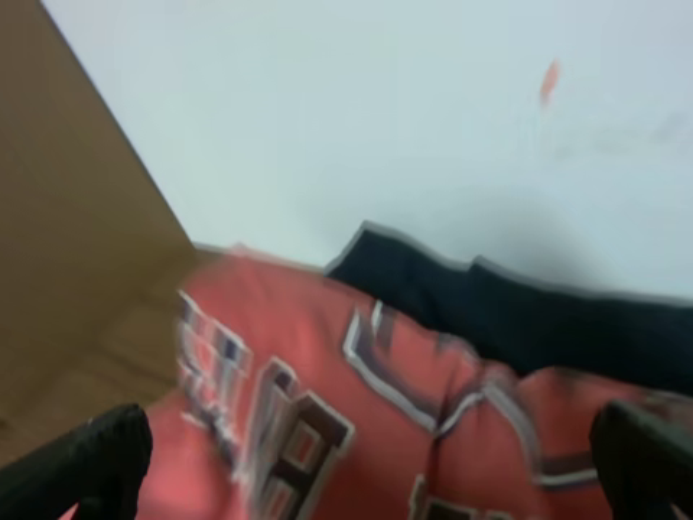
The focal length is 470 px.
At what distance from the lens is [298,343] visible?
6.05 inches

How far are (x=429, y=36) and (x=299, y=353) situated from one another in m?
0.17

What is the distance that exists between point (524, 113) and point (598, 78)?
0.04 m

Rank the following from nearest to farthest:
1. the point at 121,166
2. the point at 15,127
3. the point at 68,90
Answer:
the point at 15,127 < the point at 68,90 < the point at 121,166

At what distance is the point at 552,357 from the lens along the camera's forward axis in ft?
0.79

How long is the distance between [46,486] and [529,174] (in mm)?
251

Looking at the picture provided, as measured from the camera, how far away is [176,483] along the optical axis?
0.481 feet

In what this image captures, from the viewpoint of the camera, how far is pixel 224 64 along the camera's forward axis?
313 mm

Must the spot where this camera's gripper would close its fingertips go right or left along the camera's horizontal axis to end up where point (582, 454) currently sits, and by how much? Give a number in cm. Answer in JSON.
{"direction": "right", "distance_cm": 7.1}

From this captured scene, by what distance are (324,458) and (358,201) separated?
0.731ft

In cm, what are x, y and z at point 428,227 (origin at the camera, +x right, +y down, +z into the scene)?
(5.7, -2.2, 32.1)

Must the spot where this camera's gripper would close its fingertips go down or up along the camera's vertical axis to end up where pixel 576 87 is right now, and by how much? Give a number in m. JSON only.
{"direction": "up", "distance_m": 0.116}

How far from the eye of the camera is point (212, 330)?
0.15 metres

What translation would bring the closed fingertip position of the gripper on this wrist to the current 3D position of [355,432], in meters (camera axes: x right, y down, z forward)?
(-0.002, 0.019, 0.047)

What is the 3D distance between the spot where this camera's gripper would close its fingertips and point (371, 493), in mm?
54

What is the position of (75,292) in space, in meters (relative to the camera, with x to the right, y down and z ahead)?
(-0.220, 0.027, 0.393)

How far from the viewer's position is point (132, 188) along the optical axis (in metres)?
0.43

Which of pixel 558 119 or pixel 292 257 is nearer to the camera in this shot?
pixel 558 119

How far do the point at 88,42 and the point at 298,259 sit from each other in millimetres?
230

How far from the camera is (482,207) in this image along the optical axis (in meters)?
0.29

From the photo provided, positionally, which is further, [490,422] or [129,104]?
[129,104]

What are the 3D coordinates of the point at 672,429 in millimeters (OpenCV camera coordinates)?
(54, 28, 74)

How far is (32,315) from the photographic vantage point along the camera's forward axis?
36.6 centimetres

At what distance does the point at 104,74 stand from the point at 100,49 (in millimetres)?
21

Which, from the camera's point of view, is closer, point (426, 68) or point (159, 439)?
point (159, 439)

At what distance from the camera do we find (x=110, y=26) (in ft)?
1.11

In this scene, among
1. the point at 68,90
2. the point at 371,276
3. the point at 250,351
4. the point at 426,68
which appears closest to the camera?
the point at 250,351
